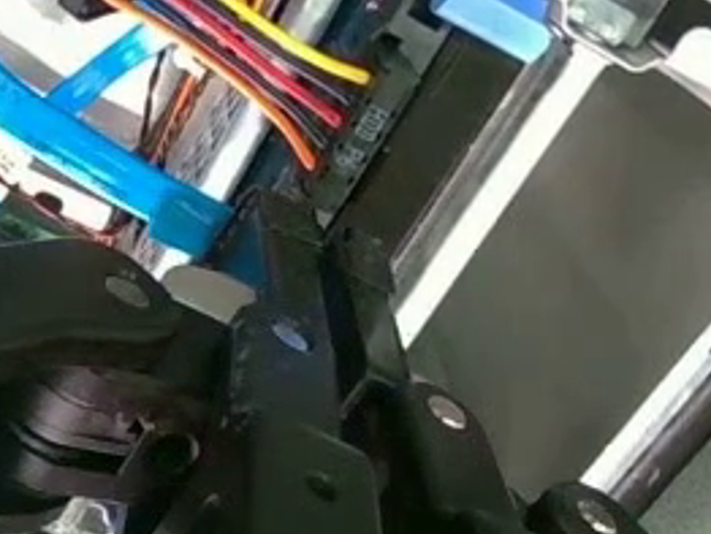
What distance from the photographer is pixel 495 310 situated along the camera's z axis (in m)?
0.294

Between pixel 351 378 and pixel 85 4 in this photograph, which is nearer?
pixel 351 378

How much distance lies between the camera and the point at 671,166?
0.786ft

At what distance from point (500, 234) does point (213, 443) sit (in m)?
0.222

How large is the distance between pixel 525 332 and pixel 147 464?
171mm

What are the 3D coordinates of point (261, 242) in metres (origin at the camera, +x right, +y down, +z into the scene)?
(-0.012, -0.003, 0.140)

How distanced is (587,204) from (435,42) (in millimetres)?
116

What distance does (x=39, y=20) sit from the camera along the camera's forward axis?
0.305 m

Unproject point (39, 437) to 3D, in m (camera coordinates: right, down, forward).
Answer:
(-0.032, 0.017, 0.105)

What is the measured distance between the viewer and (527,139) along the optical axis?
0.563 ft

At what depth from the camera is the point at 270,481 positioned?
8.6cm

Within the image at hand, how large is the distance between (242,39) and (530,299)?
0.452 ft

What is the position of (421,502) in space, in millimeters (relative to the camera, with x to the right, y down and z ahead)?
(7, 24, 110)

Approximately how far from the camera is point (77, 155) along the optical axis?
15.4 cm

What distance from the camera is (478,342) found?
0.294 m

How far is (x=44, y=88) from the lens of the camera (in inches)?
12.36

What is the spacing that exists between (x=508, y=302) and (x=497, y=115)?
121mm

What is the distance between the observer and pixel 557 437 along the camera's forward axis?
23.3cm

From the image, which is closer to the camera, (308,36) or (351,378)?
(351,378)
